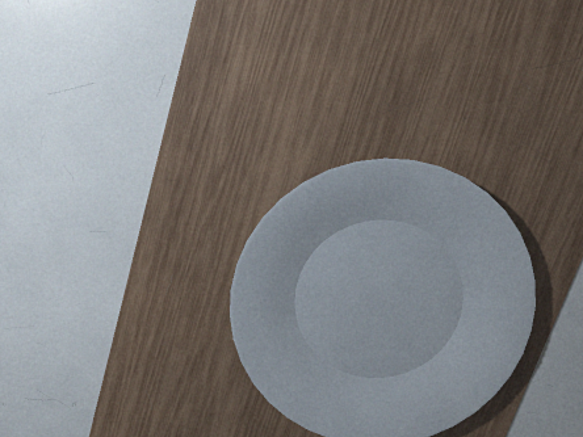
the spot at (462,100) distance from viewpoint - 0.43 metres
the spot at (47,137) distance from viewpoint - 0.43 metres
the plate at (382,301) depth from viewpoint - 0.46 metres
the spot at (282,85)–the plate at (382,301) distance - 0.17 metres
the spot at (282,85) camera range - 0.42 metres
